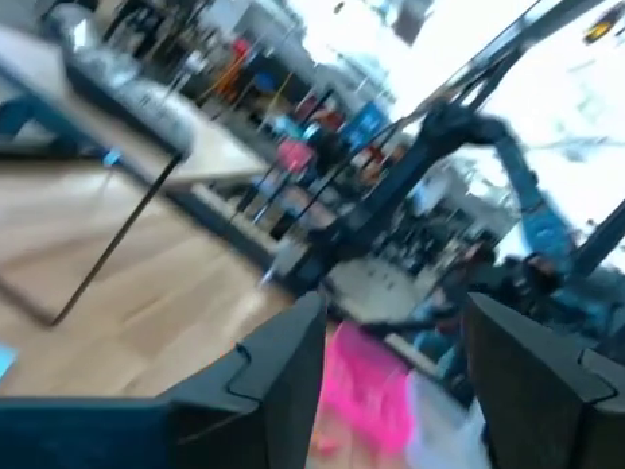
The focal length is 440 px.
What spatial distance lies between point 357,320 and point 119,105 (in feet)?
1.807

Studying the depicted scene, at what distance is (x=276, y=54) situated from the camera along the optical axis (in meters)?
4.265

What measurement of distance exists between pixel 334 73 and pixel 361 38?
0.428 metres

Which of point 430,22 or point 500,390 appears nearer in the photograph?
point 500,390

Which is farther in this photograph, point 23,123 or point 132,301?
point 23,123

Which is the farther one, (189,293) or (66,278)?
(189,293)

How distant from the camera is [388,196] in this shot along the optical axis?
0.752 m

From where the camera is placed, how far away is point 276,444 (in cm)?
6.5

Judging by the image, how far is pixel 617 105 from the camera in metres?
3.203

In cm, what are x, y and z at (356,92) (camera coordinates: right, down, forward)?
(43.2, -136.3, 417.6)

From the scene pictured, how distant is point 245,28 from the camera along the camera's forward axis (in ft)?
14.103

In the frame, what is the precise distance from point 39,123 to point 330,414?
533 mm

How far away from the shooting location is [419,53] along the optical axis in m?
4.136

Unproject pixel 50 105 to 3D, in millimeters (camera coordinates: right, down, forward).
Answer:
(-190, -94, 343)

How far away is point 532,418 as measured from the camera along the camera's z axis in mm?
68

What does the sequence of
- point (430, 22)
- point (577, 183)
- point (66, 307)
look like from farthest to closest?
point (430, 22), point (577, 183), point (66, 307)

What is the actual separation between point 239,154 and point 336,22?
4026 millimetres

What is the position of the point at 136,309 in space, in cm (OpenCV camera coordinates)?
(-17.4, 7.5, 45.9)

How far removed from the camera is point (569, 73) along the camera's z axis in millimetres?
3200

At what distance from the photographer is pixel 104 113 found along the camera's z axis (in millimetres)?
388

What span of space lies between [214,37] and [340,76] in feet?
4.130

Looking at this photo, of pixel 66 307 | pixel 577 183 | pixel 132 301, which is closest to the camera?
pixel 66 307

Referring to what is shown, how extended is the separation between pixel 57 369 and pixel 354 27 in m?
4.425
